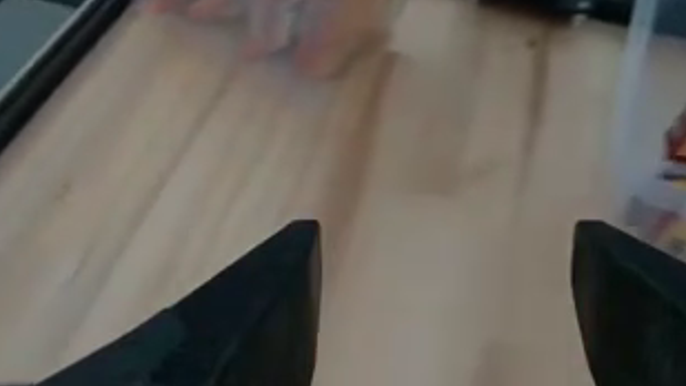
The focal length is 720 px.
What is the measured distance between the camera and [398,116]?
23.70 inches

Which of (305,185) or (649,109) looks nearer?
(305,185)

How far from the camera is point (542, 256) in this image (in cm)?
51.8

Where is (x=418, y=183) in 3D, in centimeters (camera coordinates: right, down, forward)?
(5.9, -0.8, 55.7)

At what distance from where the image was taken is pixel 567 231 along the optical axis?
53.1 cm

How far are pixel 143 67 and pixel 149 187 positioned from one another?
136 millimetres

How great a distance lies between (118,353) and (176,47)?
612mm

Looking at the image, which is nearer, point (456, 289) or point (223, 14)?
point (456, 289)

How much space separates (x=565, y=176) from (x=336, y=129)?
18.9 centimetres

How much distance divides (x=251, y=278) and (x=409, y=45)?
59.7cm

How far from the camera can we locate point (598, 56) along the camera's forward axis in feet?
2.16

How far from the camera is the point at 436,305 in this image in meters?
0.49

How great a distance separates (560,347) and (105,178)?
34.9cm

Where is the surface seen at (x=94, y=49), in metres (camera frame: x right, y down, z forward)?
(-0.219, -0.128, 0.643)

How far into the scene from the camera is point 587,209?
54.5 cm

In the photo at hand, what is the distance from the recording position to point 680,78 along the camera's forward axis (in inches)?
25.23

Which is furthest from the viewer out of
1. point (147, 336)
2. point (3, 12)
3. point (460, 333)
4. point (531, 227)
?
point (3, 12)

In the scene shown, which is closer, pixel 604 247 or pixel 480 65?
pixel 604 247

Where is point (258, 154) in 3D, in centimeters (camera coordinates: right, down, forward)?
(-6.5, -3.1, 57.1)

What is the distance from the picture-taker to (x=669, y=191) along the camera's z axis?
368 millimetres

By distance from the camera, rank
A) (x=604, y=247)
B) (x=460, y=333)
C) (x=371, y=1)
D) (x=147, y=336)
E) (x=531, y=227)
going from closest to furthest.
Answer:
(x=147, y=336) < (x=604, y=247) < (x=460, y=333) < (x=531, y=227) < (x=371, y=1)

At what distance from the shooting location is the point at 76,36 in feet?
2.08

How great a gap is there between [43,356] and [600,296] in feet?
1.43
